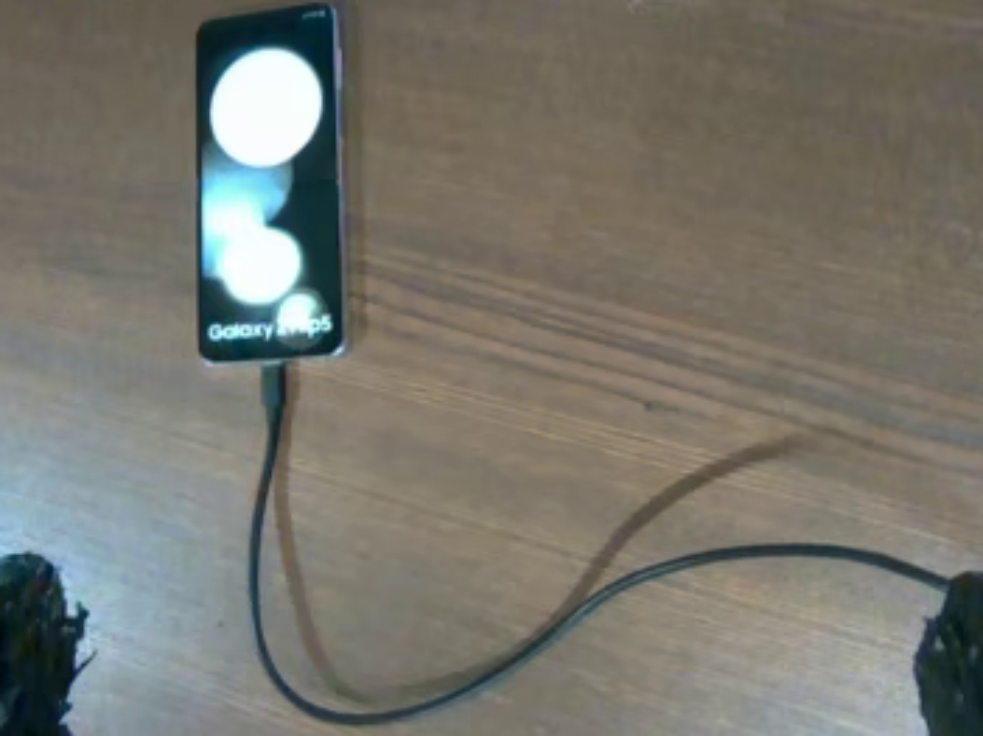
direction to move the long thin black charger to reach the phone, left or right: left
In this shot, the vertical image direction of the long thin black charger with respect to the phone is down.
